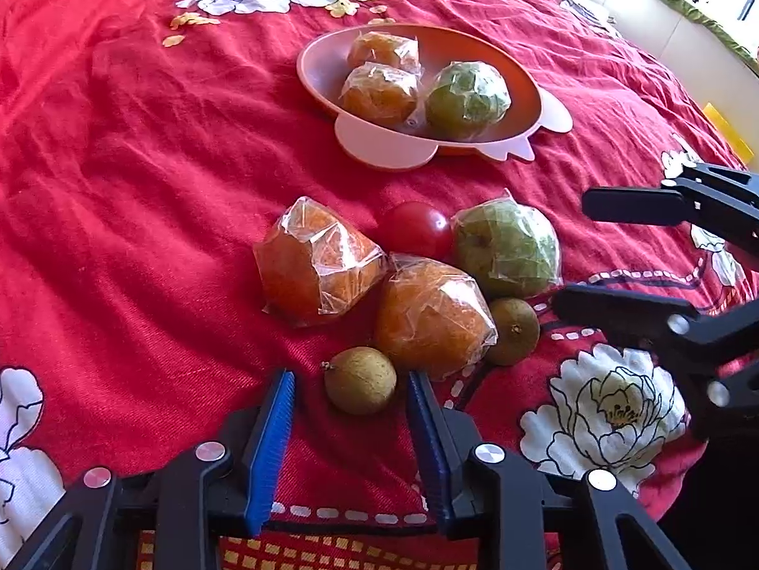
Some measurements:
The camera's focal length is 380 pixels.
Verify: width of the small brown fruit at (x=360, y=376) > 50 mm? no
What's the z-distance of the small brown fruit at (x=360, y=376) from the camera? Answer in a sentence. The camera's distance to the small brown fruit at (x=360, y=376) comes out to 113 mm.
Identify whichever of the red quilt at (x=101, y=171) and the bowl lies farther from the camera. Answer in a sentence. Of the red quilt and the bowl, the one sitting further away is the bowl.
